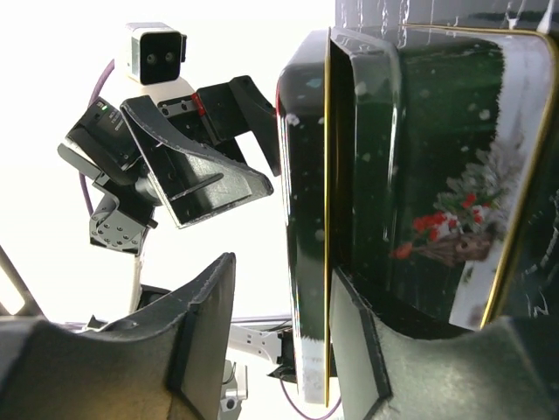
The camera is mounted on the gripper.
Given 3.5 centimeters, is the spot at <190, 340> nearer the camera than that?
No
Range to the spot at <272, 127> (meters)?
0.311
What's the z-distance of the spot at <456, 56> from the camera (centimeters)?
10.2
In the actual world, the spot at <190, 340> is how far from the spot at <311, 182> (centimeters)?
5.9
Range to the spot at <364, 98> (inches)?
4.0
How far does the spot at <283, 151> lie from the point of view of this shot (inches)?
4.3
